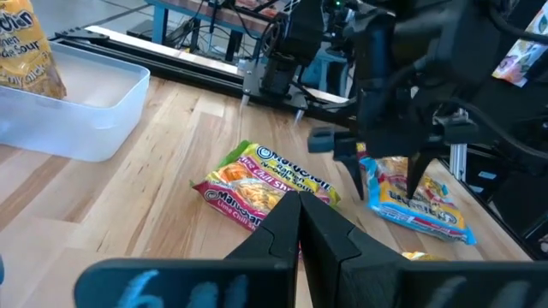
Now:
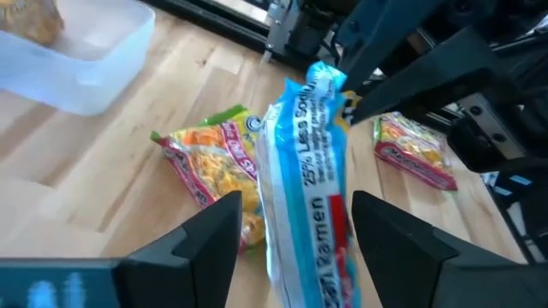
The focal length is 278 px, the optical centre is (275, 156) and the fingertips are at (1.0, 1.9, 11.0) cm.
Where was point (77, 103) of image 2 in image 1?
[88, 150]
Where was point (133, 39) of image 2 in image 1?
[136, 90]
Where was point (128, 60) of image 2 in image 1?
[133, 108]
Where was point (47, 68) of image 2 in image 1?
[64, 119]
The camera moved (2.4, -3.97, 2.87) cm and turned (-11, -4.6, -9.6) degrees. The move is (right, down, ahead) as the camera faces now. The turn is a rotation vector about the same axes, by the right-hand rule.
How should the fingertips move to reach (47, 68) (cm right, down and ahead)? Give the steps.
In image 1: (64, 119)
Lens distortion: small
Without the rotation = (64, 119) rotated by (11, 4.6, 9.6) degrees = (100, 33)
Parallax in x = 100 − 47 = 53 px
Pixels from centre = 100 − 275 = -175 px
Depth = (focal length × move right − pixels from centre × move ahead) / parallax = (278 × 2.4 − (-175) × 2.87) / 53 = (667.2 − (-502.25)) / 53 = 1169.45 / 53 = 22.1 cm
Right of the camera ≈ -18.4 cm
Down from the camera ≈ -7.1 cm
From the fingertips = (right, down, depth) − fingertips = (-18.4, -7.1, 22.1) − (1.0, 1.9, 11.0) = (-19.4, -9.0, 11.1) cm
Between the fingers? no
